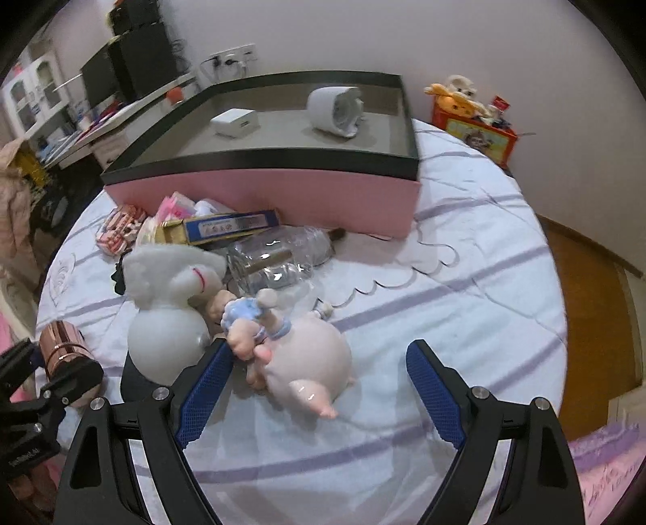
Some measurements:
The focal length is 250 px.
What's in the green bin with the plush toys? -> The bin holding the toys is mostly red, not green.
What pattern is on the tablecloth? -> It is white with purple-grey stripes.
which one is more distant the white roll at x=335, y=107 or the spot at x=282, y=311 -> the white roll at x=335, y=107
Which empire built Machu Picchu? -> The Inca Empire built Machu Picchu in the 15th century.
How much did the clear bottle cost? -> Can't tell from the photo.
